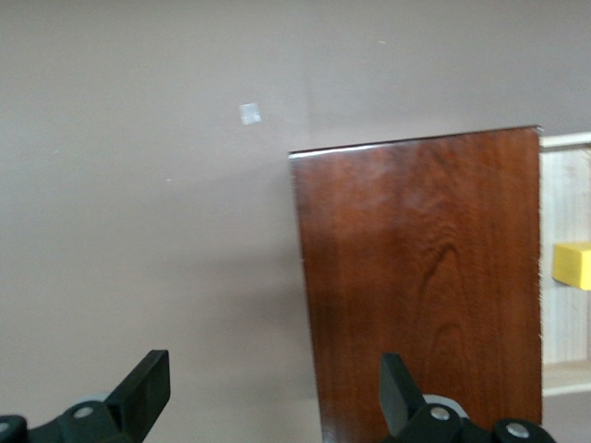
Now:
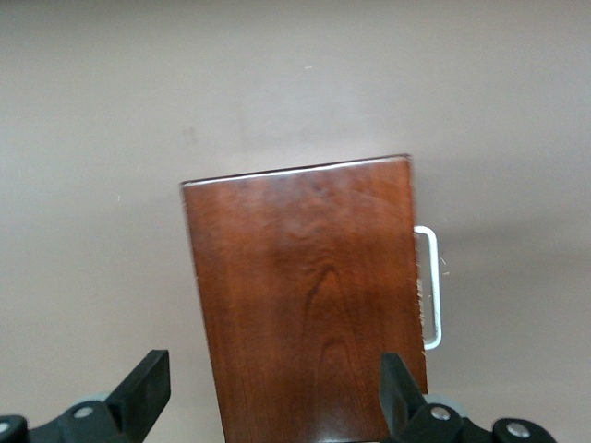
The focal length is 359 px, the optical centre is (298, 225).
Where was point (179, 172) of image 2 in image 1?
[238, 152]
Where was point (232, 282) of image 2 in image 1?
[342, 264]
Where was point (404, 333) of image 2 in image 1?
[521, 316]
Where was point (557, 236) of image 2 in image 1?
out of view
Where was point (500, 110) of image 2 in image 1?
[575, 92]
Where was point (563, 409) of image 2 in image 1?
out of view
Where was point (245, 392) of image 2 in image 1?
[348, 385]
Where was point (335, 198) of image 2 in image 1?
[460, 172]
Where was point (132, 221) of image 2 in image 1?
[183, 204]
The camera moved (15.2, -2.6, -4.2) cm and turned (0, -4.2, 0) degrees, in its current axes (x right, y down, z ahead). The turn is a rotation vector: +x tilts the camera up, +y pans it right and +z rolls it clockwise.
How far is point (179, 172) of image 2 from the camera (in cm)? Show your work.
Match in image 1: (238, 152)
Lens distortion: small
Corrected for the turn = (238, 152) rotated by (0, 4.2, 0) degrees = (265, 153)
Parallax in x = 265 - 179 = 86 px
Pixels from centre = 265 - 298 = -33 px
Depth = (focal length · move right - pixels from centre · move ahead) / parallax = (359 · 15.2 - (-33) · (-4.2)) / 86 = (5456.8 - 138.6) / 86 = 5318.2 / 86 = 61.8 cm
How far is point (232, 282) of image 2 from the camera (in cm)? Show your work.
Match in image 1: (342, 264)
Lens distortion: small
Corrected for the turn = (342, 264) rotated by (0, 4.2, 0) degrees = (369, 264)
Parallax in x = 369 - 232 = 137 px
Pixels from centre = 369 - 298 = 71 px
Depth = (focal length · move right - pixels from centre · move ahead) / parallax = (359 · 15.2 - 71 · (-4.2)) / 137 = (5456.8 - (-298.2)) / 137 = 5755 / 137 = 42.0 cm
